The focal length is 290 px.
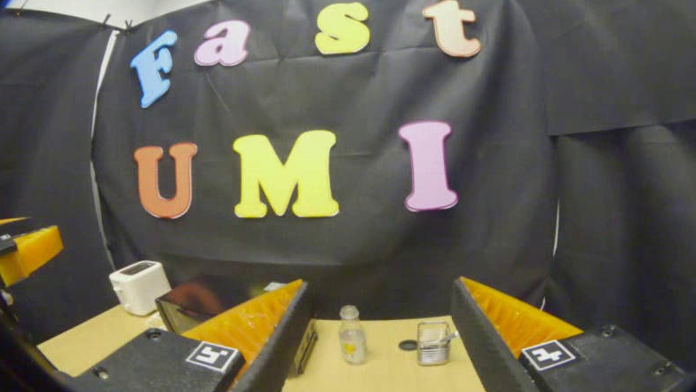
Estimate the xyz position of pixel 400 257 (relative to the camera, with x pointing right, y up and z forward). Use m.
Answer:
(0.152, -0.210, 0.822)

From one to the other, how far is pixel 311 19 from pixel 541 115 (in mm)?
895

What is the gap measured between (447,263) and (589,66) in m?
0.797

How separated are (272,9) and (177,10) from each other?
47.1 cm

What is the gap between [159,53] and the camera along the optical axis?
0.826 metres

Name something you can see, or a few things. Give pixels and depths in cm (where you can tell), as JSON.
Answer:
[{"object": "toaster", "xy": [138, 286]}, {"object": "oven", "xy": [201, 299], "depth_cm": 57.3}, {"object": "small clear glass jar", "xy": [435, 343]}]

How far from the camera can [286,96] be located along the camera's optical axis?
33.42 inches

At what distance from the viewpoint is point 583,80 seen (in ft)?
1.742

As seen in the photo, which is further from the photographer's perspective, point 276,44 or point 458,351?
point 276,44

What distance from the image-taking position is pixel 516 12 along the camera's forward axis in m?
0.735

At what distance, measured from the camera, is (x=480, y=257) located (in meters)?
0.789

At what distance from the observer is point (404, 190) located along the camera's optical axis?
31.99 inches

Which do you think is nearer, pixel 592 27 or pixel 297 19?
pixel 592 27

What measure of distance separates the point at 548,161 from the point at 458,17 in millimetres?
664

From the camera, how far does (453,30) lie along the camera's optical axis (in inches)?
30.68

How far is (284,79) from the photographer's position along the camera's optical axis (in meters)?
0.846

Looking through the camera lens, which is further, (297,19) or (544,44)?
(297,19)

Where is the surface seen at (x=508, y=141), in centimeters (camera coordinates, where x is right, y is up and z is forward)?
(49.6, 18.9, 76.7)
